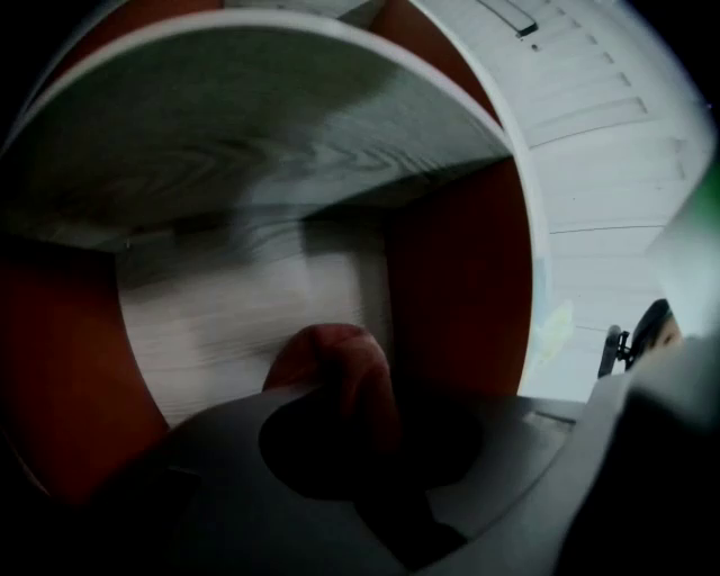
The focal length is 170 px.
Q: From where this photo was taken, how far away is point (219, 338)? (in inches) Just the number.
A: 4.6
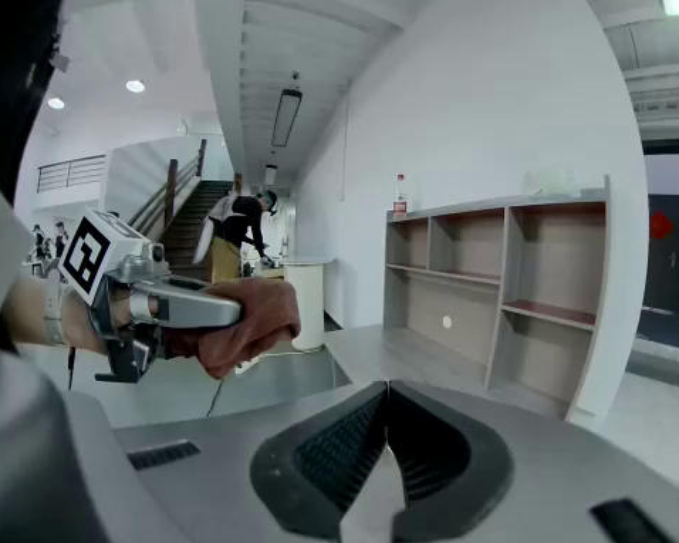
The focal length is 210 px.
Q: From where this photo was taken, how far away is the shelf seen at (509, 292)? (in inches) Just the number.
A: 19.3
